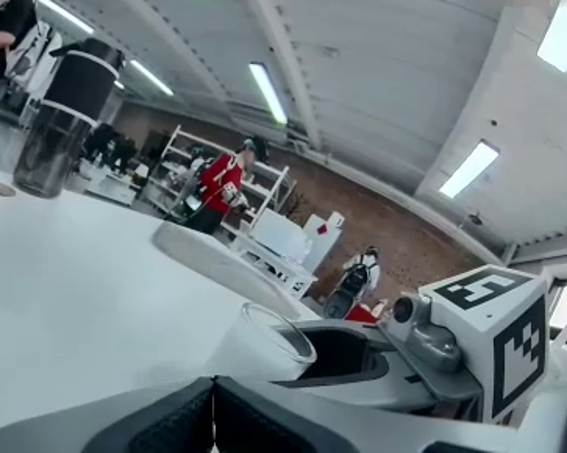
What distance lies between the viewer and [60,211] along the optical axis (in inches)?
9.76

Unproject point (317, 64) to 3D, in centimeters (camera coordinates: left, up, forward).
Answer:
(-49.7, 194.1, 272.1)

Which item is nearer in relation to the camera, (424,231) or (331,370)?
(331,370)

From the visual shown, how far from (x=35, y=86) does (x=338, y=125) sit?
3.80 m

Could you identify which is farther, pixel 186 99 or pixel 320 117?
pixel 186 99

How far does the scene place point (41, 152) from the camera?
8.66 inches

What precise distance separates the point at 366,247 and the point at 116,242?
13.943 feet

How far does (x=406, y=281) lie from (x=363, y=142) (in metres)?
2.33

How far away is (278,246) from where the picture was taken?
1.76 m

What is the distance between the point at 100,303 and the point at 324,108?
12.999 ft

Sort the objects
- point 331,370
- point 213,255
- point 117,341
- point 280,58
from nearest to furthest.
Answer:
point 117,341 < point 331,370 < point 213,255 < point 280,58

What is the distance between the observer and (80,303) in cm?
13.8

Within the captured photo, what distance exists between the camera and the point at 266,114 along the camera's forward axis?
450.1cm

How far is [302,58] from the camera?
107.48 inches

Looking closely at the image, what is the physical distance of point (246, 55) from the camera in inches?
122.15

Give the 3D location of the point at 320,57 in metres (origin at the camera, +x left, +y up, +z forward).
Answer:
(-0.518, 1.939, 2.566)

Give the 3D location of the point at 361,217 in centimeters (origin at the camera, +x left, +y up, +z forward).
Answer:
(-137.5, 16.4, 429.8)

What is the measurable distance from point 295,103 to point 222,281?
13.112 feet

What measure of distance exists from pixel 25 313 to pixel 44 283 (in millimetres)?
44

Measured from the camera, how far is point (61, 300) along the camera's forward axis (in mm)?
125

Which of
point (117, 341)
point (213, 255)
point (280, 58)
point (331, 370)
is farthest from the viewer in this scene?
point (280, 58)

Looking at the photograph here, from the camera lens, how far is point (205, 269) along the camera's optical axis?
16.86 inches
